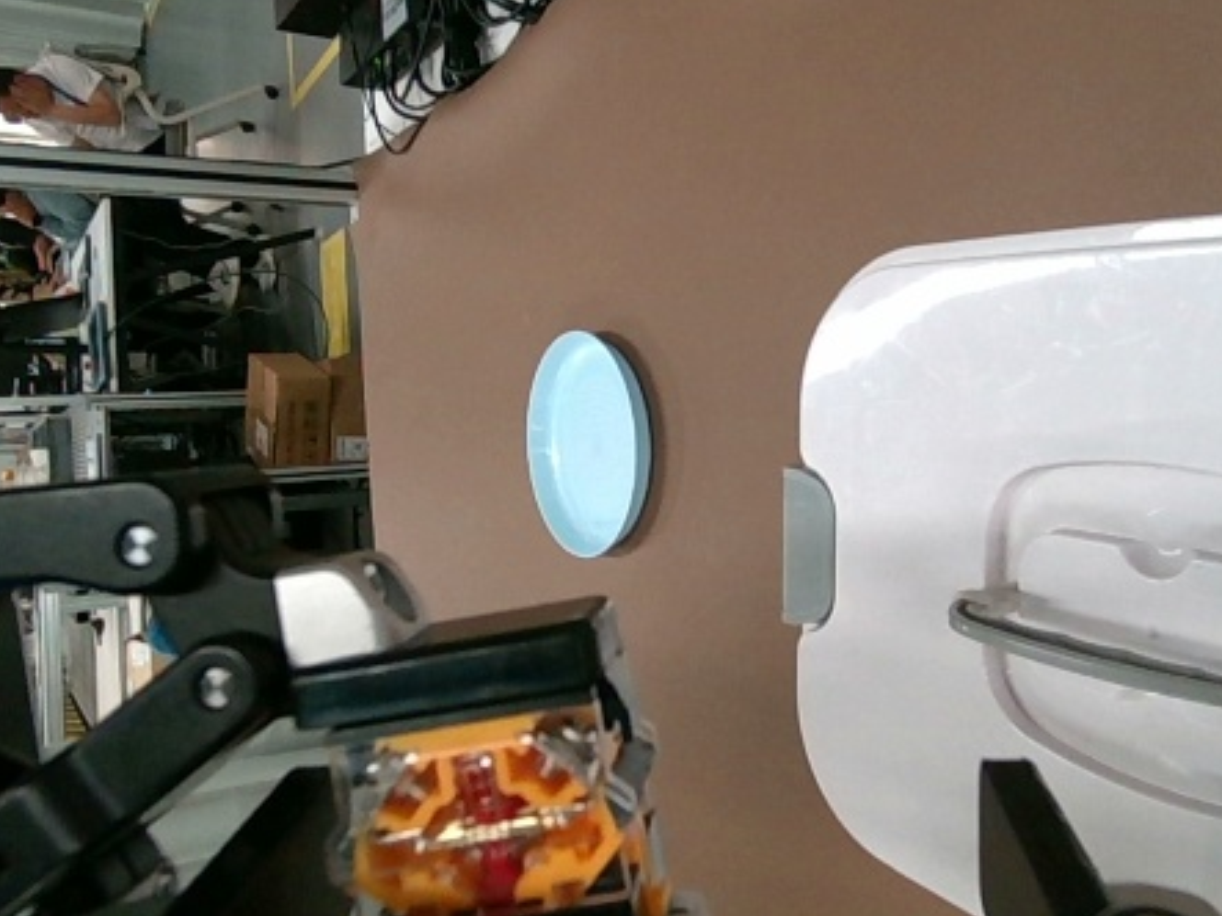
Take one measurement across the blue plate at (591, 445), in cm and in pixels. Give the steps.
True size ~ 18.3 cm
Opposite edges: (588, 335), (588, 555)
Size in the image = 555 - 335 = 220 px
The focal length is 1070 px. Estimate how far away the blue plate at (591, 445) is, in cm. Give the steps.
Distance = focal length * true size / size in the image = 1070 * 18.3 / 220 = 89.0 cm
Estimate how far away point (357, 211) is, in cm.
140.9
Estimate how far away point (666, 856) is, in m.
0.830
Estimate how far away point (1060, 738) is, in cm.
34.6
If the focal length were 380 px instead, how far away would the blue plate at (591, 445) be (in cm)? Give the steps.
Distance = focal length * true size / size in the image = 380 * 18.3 / 220 = 31.6 cm
